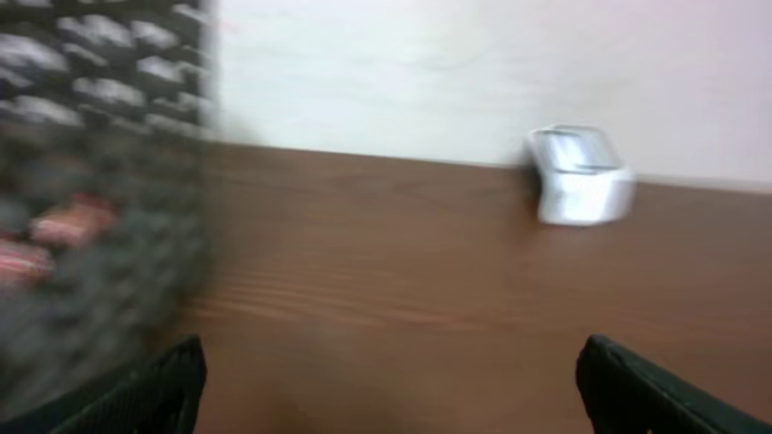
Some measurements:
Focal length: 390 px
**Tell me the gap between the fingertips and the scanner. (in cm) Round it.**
44

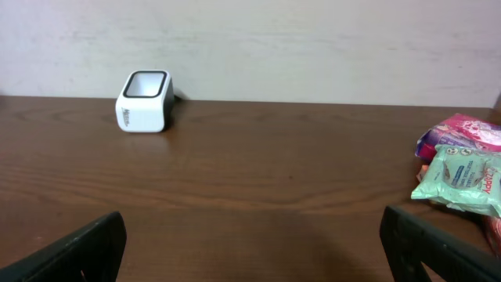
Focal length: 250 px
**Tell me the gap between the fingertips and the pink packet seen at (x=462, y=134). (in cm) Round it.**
45

